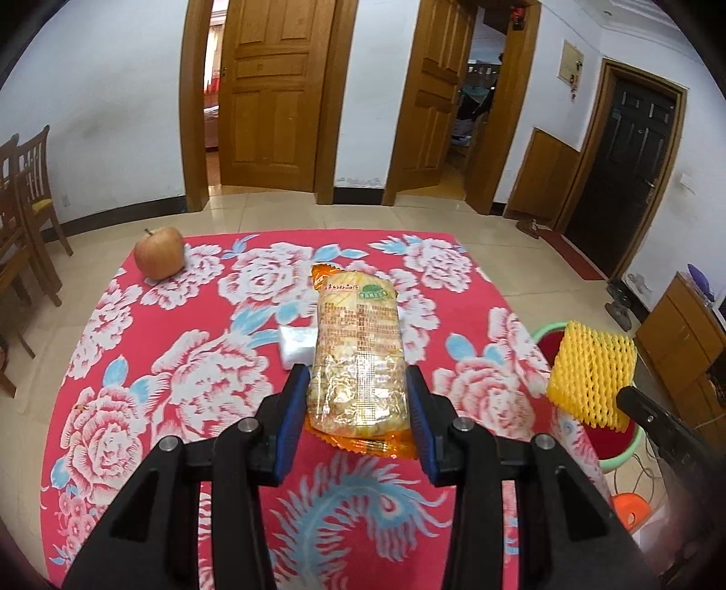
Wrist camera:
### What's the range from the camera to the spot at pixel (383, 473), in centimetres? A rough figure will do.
The distance between the lens and the spot at pixel (383, 473) is 18 cm.

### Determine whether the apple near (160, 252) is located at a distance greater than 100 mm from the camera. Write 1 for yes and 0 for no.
1

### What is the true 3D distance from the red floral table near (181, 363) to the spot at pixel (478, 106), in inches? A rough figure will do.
The 3D distance between the red floral table near (181, 363) and the spot at pixel (478, 106) comes to 157 in.

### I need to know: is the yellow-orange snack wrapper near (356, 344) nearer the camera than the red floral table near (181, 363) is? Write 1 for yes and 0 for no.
1

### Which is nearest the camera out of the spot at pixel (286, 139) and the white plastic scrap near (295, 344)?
Comparing the spot at pixel (286, 139) with the white plastic scrap near (295, 344), the nearer to the camera is the white plastic scrap near (295, 344).

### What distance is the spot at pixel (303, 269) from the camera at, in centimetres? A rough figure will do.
The spot at pixel (303, 269) has a depth from the camera of 34 cm.

